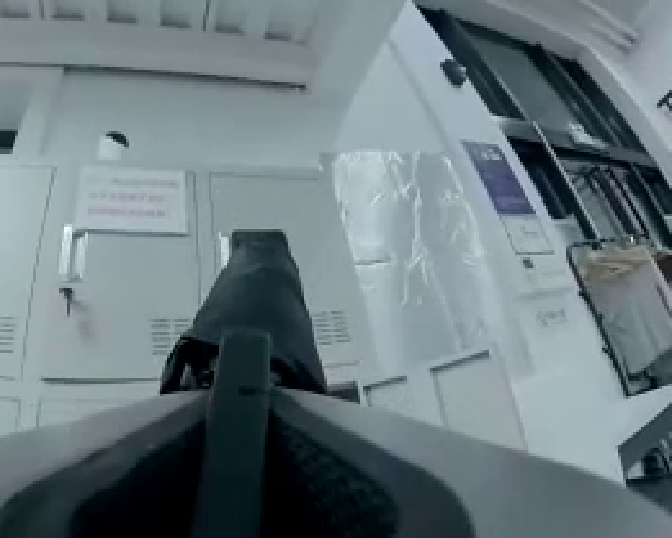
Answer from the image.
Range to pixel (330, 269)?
Around 31.1 inches.
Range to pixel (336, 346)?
Around 28.6 inches.
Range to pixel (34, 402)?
Around 18.4 inches.
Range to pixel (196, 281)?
Around 25.9 inches.
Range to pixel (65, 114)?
Around 43.8 inches.
